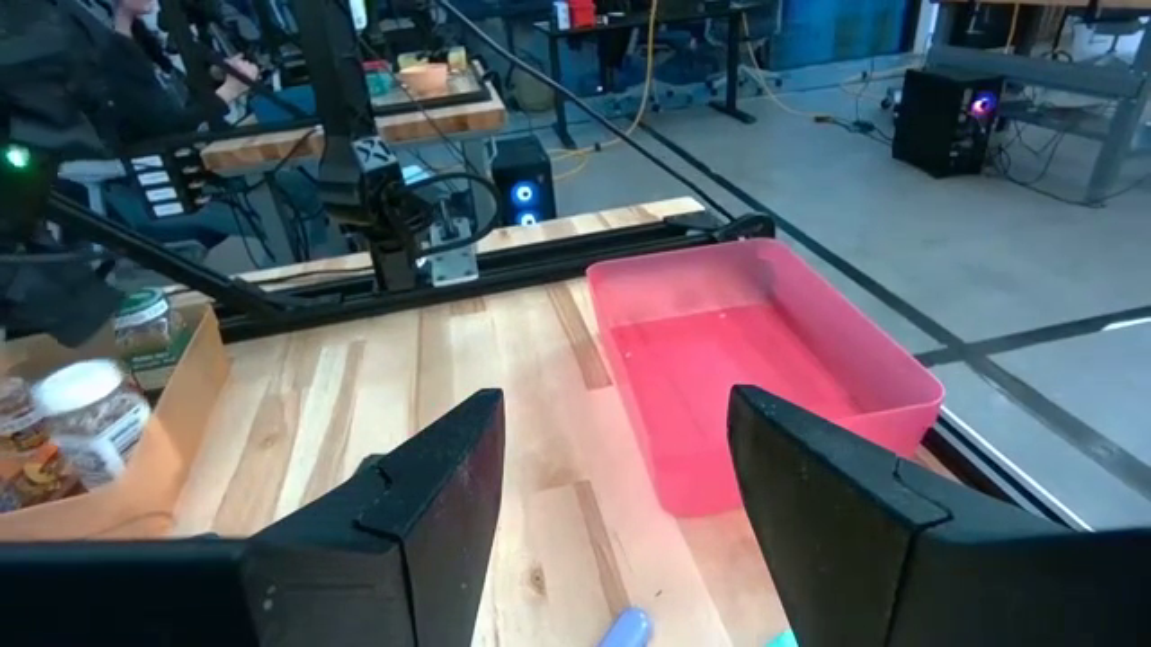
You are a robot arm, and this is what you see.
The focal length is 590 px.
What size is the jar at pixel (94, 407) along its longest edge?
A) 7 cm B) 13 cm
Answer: A
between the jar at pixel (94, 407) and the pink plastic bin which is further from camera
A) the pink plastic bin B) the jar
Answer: A
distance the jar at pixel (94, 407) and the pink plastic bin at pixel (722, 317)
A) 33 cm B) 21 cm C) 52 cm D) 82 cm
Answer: C
